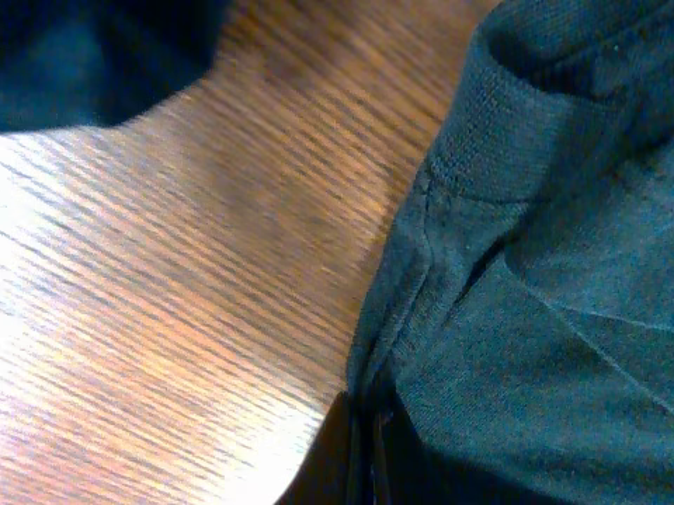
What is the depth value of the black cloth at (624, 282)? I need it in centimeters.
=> Roughly 8.5 centimeters from the viewpoint.
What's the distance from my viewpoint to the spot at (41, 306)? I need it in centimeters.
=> Roughly 8.9 centimeters from the viewpoint.
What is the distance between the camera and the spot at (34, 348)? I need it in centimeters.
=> 9.2 centimeters from the camera.
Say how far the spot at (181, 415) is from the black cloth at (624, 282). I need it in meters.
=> Roughly 0.094 meters in a straight line.
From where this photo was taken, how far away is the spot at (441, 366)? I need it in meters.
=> Depth: 0.092 meters.
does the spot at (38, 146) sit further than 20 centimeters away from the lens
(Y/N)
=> N
